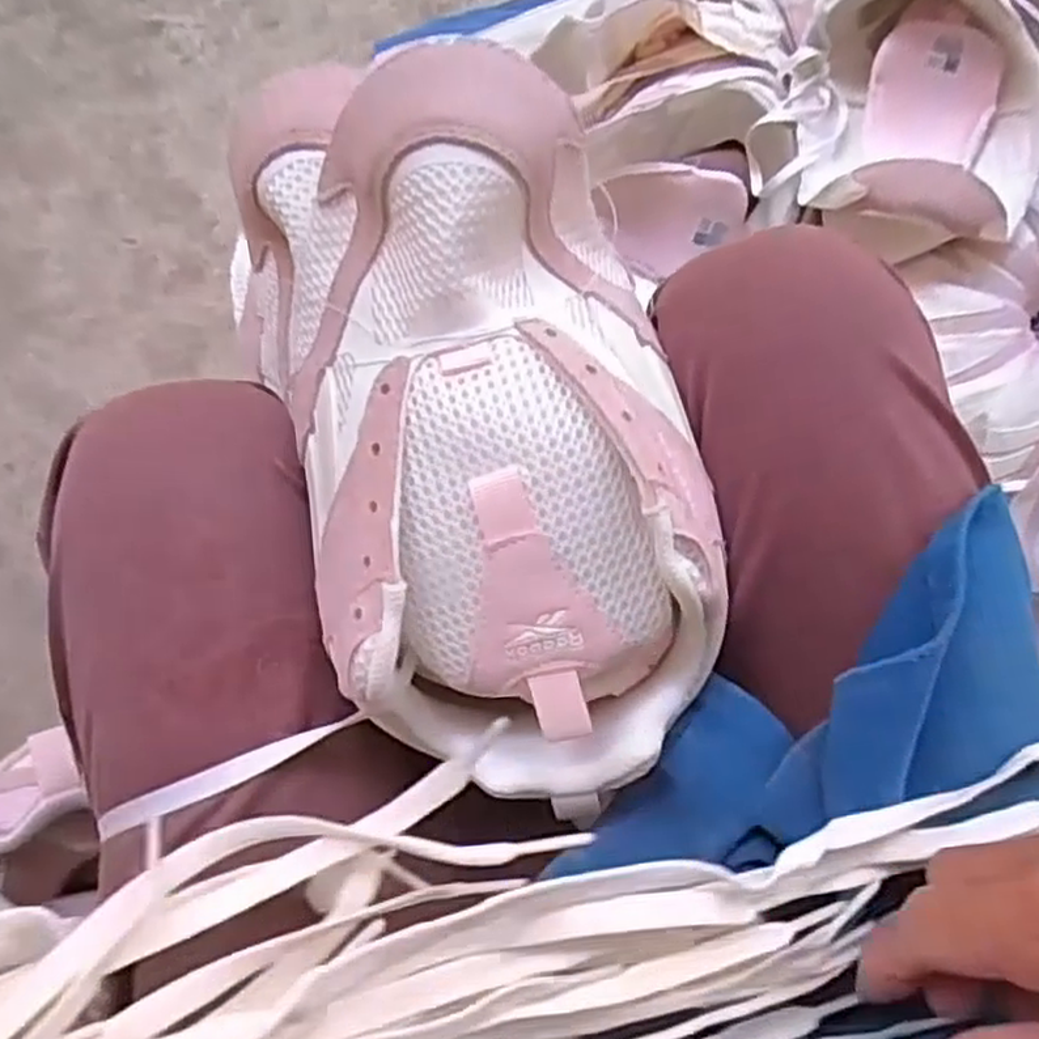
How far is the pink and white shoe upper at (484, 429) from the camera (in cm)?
28.2
